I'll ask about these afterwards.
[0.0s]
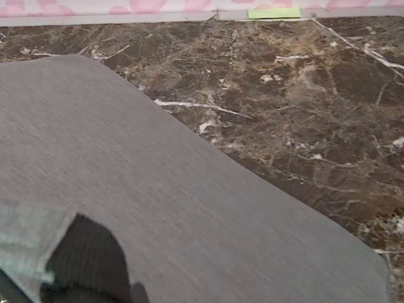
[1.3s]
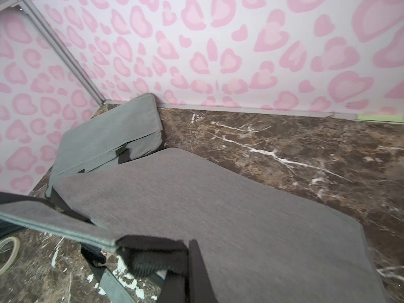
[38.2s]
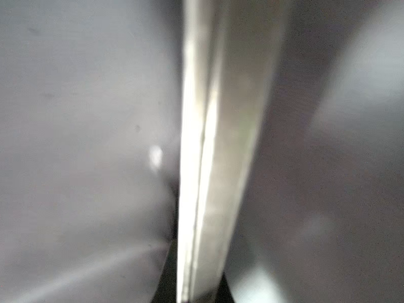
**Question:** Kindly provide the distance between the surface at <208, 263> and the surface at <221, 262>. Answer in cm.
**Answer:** 0.6

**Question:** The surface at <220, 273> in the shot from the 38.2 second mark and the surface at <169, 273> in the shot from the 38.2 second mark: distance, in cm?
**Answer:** 2.1

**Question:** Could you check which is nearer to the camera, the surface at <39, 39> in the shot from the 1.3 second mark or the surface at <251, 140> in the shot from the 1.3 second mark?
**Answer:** surface at <251, 140> in the shot from the 1.3 second mark

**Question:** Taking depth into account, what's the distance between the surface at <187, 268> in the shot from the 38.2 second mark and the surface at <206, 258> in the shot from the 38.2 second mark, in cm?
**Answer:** 0.9

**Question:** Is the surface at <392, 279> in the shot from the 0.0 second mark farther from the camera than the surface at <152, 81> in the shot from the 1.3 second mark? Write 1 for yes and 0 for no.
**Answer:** 0

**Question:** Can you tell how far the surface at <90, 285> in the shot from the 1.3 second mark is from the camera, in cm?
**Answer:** 34.0

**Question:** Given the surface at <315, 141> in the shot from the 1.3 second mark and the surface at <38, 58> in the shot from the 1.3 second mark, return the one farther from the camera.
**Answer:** surface at <38, 58> in the shot from the 1.3 second mark

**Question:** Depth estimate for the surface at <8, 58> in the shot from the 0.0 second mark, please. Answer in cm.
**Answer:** 43.3

